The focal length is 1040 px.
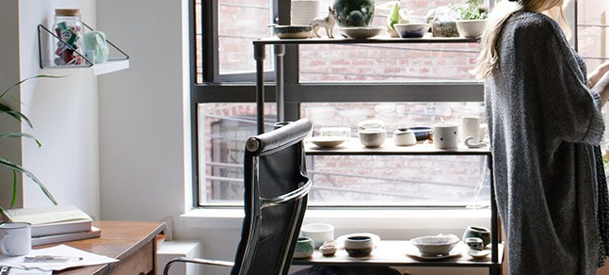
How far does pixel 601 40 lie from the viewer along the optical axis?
3.76 metres

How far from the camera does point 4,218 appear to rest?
3.10 metres

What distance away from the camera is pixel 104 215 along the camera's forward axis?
3.98 m

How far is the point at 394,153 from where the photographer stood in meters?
3.40

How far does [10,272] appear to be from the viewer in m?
2.64

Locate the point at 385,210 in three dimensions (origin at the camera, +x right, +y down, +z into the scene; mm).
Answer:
(307, 276, 3951)

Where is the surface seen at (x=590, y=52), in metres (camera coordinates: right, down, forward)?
(1.05, -0.31, 3.76)

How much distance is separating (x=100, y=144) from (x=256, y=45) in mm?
810

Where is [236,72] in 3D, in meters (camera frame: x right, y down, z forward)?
(-0.26, -0.25, 4.03)

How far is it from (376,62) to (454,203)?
0.61m

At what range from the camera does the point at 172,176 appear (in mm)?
3900

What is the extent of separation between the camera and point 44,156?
3470 millimetres

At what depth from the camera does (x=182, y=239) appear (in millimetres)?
3934

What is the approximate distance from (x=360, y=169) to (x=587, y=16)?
40.2 inches

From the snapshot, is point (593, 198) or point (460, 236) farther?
point (460, 236)

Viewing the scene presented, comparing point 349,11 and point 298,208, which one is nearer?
point 298,208

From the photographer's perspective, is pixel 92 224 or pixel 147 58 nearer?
pixel 92 224

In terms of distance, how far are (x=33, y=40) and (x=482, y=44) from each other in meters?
1.42

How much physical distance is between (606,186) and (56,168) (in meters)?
1.80

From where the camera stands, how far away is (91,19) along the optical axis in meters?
3.86

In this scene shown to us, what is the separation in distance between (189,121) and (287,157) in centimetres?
143
